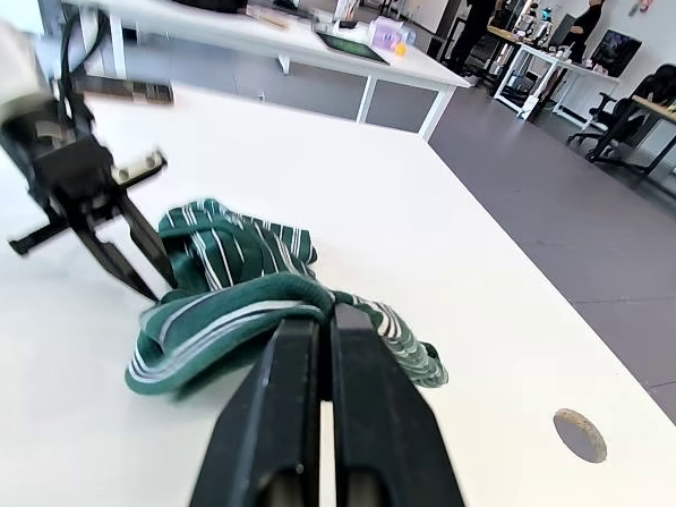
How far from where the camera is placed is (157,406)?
8.94 inches

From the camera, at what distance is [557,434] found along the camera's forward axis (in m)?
0.292

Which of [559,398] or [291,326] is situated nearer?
[291,326]

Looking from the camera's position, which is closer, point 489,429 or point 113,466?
point 113,466

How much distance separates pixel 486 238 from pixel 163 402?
45.1 centimetres

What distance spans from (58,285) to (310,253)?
0.700 feet

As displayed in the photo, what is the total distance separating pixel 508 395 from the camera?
31.3 cm

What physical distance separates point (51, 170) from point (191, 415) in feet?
0.576

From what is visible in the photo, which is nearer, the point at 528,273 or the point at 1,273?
the point at 1,273

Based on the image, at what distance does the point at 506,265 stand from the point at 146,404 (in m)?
0.435

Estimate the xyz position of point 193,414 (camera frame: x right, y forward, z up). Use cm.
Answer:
(-9.8, 22.8, -10.9)

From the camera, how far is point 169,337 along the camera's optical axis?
0.371 ft

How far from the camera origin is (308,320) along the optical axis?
8.5 cm

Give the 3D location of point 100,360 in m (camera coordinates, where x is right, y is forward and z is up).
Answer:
(-0.169, 0.242, -0.076)

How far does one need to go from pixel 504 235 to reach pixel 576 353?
0.685 ft

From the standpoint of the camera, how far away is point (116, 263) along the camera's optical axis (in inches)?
9.82

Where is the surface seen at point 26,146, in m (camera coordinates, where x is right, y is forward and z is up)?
(-0.189, 0.210, 0.064)

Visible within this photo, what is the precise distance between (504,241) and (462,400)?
0.296m

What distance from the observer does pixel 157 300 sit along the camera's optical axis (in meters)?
0.268

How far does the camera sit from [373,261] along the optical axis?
0.399 metres

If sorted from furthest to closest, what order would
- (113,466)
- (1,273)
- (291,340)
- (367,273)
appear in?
(367,273), (1,273), (113,466), (291,340)

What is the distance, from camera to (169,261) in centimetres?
24.7

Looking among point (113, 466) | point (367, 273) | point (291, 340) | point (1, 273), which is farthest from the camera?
point (367, 273)
